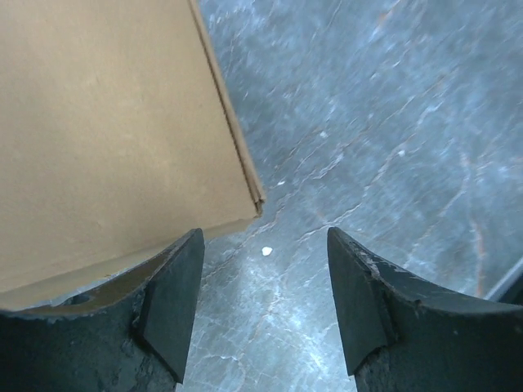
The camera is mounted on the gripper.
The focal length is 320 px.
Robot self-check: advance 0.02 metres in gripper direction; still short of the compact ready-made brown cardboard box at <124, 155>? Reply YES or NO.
YES.
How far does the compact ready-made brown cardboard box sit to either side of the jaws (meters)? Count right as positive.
-0.071
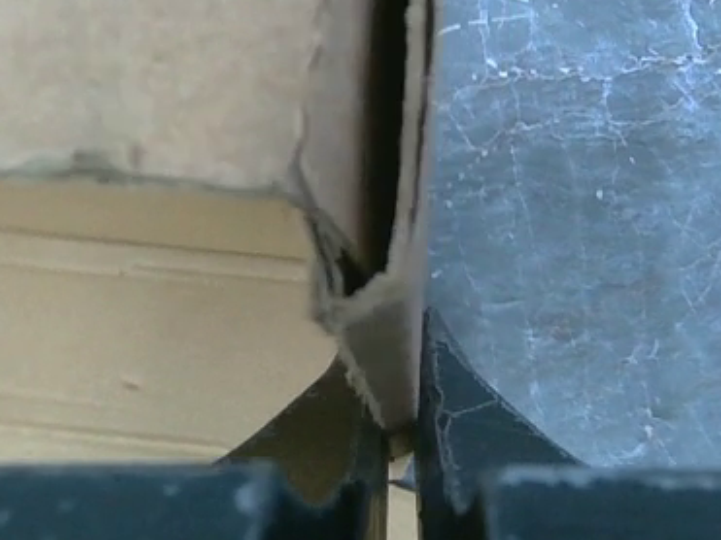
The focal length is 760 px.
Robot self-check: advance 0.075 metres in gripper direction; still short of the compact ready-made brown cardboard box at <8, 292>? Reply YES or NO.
NO.
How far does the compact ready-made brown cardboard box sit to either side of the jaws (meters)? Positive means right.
-0.119
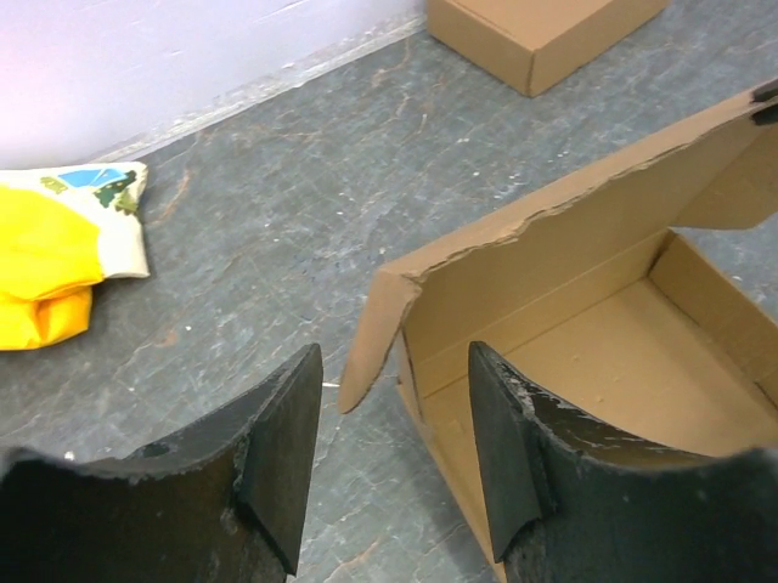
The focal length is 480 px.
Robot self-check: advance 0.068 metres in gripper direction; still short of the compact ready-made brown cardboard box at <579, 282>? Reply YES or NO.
YES.
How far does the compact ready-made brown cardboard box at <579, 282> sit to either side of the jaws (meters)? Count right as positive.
0.140
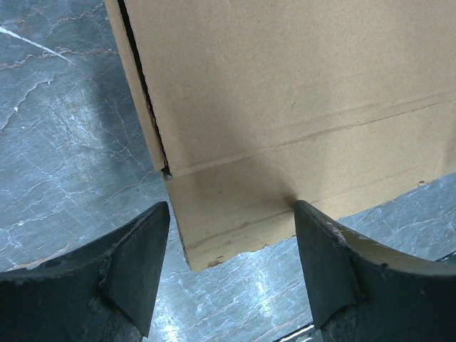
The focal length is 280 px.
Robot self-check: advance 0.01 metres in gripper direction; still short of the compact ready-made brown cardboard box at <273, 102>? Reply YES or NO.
YES.
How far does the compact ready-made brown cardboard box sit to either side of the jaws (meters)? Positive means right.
0.021
